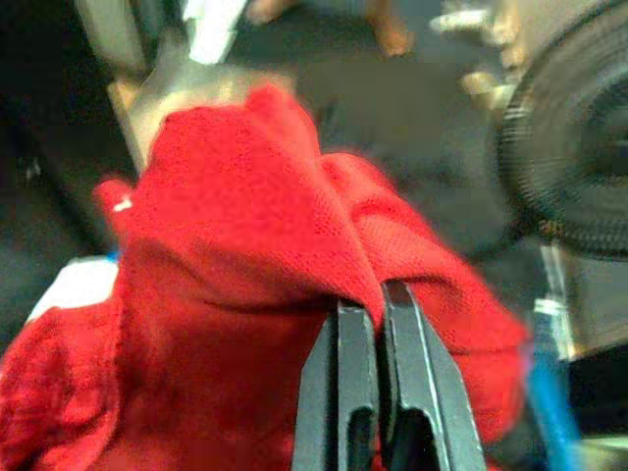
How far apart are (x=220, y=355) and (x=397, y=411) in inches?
2.97

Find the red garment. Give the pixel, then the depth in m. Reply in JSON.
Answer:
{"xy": [245, 246], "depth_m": 0.104}

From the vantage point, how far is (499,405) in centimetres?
11.5

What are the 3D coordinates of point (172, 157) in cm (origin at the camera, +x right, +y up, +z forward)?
(-4.9, 2.6, 13.6)

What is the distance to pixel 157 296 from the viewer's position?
14.2 cm

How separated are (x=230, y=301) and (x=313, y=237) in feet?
0.120

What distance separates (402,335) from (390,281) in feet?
0.067

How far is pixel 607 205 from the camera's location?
0.482 m

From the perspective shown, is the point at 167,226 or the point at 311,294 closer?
the point at 311,294

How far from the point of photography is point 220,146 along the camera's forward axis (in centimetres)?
12.2

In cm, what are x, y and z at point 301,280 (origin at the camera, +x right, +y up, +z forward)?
(-0.4, -1.1, 9.5)

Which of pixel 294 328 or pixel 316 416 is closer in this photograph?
pixel 316 416

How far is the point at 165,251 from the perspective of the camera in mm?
127

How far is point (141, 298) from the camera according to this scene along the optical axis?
0.153 meters

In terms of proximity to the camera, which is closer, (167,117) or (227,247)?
(227,247)

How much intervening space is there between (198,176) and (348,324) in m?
0.071

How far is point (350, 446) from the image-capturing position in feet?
0.219

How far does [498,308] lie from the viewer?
115 millimetres
